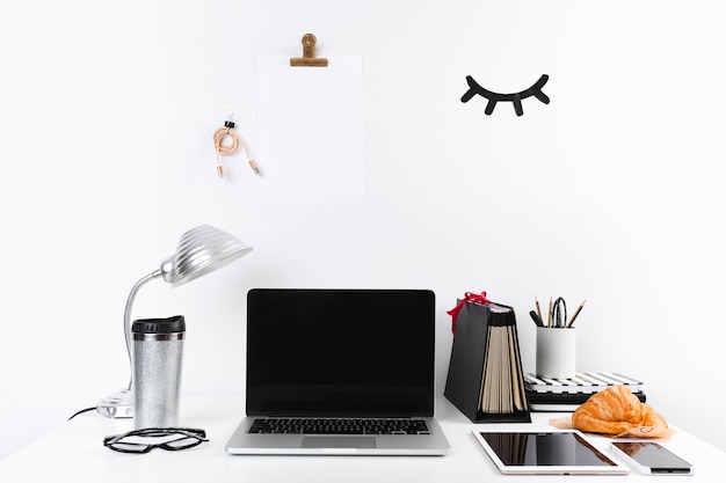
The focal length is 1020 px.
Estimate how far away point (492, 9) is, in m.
1.89
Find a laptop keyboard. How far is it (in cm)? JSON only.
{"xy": [338, 425], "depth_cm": 162.8}
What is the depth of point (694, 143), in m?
1.91
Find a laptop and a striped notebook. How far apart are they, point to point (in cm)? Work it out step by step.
Laptop: pixel (339, 374), depth ~ 170.6 cm
Striped notebook: pixel (580, 382), depth ~ 175.3 cm
Gap in the image plane ~ 41.2 cm
Depth gap = 175.3 - 170.6 = 4.7 cm
Total distance = sqrt(gap in the image plane**2 + depth gap**2) = sqrt(41.2**2 + 4.7**2) = 41.5 cm
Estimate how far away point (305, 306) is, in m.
1.72
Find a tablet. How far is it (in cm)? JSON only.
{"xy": [546, 453], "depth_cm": 149.6}
